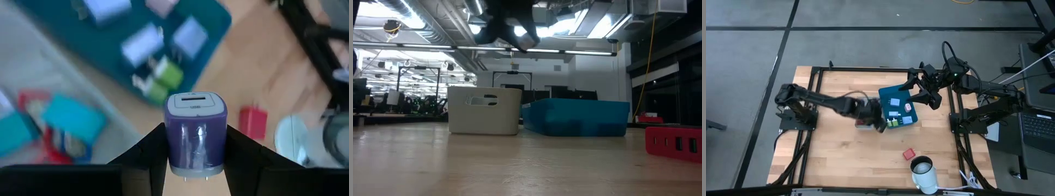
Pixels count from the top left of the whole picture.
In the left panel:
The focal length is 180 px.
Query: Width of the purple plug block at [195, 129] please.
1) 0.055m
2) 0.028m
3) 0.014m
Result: 2) 0.028m
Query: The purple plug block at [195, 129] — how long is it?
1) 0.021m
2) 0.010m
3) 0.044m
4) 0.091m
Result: 3) 0.044m
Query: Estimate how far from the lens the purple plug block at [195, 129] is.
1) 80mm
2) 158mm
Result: 1) 80mm
